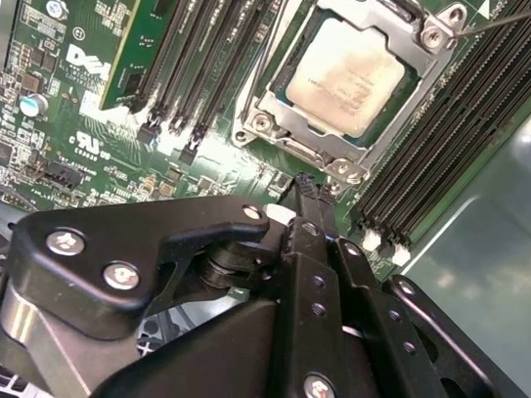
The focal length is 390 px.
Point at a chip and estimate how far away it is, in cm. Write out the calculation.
Location: (344, 80)
Endpoints: (305, 53), (385, 103)
Apparent size = √((385 - 305)² + (103 - 53)²) = 94 px
True size ≈ 4.3 cm
Depth = focal length × true size / apparent size = 390 × 4.3 / 94 = 17.8 cm
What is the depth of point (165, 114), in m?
0.179
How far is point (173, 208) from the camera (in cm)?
9.6
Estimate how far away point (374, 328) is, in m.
0.089
